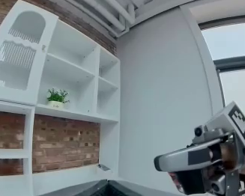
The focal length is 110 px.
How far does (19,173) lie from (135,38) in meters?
2.02

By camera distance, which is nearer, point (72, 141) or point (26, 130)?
point (26, 130)

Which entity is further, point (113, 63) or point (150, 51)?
point (150, 51)

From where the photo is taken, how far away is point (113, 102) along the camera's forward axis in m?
1.08

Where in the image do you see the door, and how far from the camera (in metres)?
(19,57), 0.541 metres

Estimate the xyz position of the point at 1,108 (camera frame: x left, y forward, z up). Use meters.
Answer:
(0.639, 0.412, -0.020)

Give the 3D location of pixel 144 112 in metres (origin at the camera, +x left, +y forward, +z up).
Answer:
(-0.239, 1.239, -0.155)

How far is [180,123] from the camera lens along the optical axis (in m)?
1.00

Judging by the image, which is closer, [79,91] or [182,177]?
[182,177]

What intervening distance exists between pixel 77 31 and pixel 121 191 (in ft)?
3.35

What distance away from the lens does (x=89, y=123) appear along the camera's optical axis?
3.602ft

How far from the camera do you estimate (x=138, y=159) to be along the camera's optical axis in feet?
3.60

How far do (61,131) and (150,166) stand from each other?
934mm

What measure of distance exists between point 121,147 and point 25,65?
4.071ft

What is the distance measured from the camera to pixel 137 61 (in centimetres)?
150.3

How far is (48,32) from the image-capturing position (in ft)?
1.96

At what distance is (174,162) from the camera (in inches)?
5.30

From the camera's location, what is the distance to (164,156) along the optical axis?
0.465 ft
